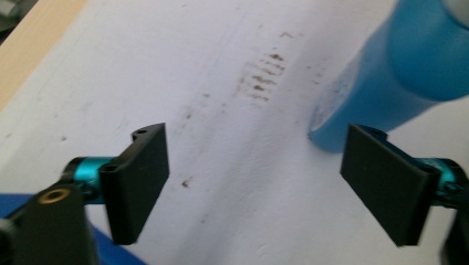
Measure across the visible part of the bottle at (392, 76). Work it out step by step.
Real size ≈ 5.6 cm
Edge pixels: (373, 34), (411, 117)
Size in the image = √((411 - 373)² + (117 - 34)²) = 91 px
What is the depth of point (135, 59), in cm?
30.0
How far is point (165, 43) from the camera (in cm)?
30.3
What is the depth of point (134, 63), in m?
0.299
